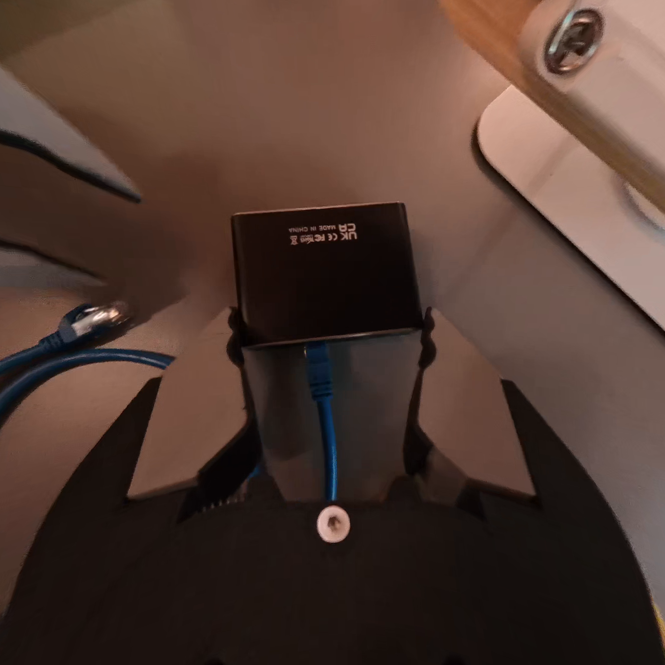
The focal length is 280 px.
[request] What distance separates the spot at pixel (226, 299) from the camera?
[reply] About 6.0 in
[request] What distance separates the spot at pixel (160, 352) from the camera?
[reply] About 5.8 in
[request] What distance separates the spot at pixel (441, 157) from the camera?
[reply] About 6.7 in
[request] What distance separates the spot at pixel (355, 495) from the camera?
[reply] About 5.6 in
[request] What distance separates the spot at pixel (485, 525) from the camera?
[reply] About 2.0 in
[request] What distance separates the spot at pixel (331, 203) from the camera?
[reply] About 6.4 in
[request] how far between the spot at pixel (226, 299) and the spot at pixel (160, 352)
[reply] About 1.7 in
[request] Guess how far the spot at pixel (333, 195) is from the lens.
[reply] About 6.4 in
